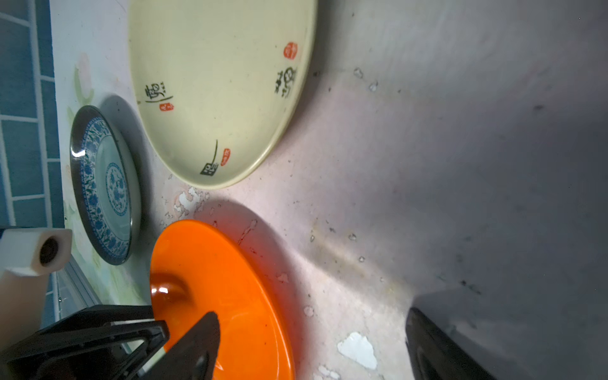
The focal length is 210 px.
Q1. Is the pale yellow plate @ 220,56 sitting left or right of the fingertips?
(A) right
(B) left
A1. (B)

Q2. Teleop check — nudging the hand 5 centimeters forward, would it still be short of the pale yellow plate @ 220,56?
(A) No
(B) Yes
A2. (B)

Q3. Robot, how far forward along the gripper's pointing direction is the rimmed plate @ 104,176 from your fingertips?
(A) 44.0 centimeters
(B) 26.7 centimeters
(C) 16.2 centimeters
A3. (C)

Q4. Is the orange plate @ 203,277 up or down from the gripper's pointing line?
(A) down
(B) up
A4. (A)

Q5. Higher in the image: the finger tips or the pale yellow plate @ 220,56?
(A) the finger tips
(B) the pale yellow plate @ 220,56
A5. (B)

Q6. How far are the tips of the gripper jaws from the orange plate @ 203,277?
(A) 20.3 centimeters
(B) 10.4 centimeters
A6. (B)

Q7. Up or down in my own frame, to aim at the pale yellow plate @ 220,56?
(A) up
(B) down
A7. (A)

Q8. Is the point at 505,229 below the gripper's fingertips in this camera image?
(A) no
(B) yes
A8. (A)

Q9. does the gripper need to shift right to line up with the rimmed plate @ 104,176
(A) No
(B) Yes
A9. (A)

